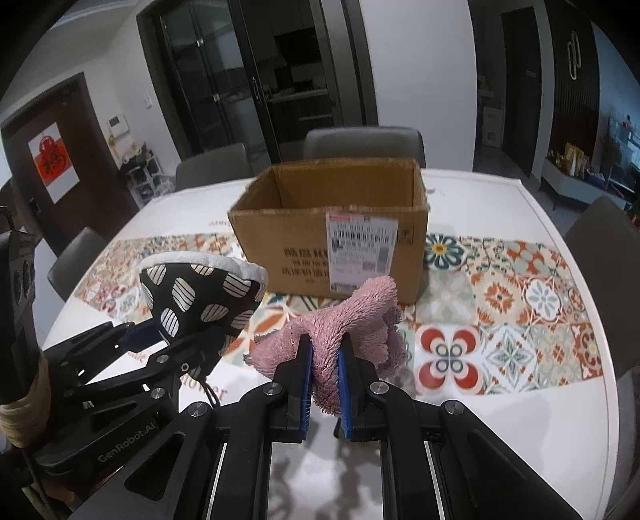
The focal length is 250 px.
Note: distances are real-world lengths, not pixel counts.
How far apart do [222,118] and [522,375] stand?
201.1cm

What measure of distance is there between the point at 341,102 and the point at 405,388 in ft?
5.353

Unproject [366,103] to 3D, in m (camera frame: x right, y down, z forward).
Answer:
(0.238, -0.952, 1.105)

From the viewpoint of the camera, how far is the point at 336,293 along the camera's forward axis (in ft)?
1.088

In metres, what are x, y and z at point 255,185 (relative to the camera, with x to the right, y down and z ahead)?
(-0.098, -0.130, 0.328)

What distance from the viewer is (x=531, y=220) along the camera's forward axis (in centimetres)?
39.1

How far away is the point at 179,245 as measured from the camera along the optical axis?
545 millimetres

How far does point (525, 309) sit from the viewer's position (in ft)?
0.883

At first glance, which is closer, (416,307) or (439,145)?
(416,307)

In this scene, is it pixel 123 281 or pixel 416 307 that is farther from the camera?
pixel 123 281

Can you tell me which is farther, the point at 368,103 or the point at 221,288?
the point at 368,103

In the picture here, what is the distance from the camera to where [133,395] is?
7.6 cm

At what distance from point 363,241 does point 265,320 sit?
0.605ft

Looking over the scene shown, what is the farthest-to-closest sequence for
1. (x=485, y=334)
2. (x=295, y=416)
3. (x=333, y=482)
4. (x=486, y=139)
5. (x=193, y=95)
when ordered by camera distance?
(x=486, y=139) > (x=193, y=95) > (x=485, y=334) > (x=333, y=482) > (x=295, y=416)

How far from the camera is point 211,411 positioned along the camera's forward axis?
0.061m

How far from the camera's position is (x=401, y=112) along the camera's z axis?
1092 millimetres

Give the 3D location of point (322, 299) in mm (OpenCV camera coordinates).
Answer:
(-1, 35, 352)

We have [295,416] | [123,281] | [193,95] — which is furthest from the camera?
[193,95]

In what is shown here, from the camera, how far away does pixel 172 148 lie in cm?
152.9

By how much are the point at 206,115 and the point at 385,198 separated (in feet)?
5.917

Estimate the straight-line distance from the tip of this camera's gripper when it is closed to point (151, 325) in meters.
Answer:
0.119

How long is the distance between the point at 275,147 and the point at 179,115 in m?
0.899

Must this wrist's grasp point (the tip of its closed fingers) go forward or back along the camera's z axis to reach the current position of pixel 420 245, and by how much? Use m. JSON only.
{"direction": "forward", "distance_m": 0.110}

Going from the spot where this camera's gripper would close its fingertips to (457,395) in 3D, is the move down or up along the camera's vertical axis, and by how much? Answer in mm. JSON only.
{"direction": "down", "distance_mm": 98}

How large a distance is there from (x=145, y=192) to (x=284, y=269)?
2.144 meters

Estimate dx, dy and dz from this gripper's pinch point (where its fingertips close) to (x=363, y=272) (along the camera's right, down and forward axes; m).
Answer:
(0.047, -0.040, 0.160)

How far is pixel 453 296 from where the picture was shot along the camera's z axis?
0.315m
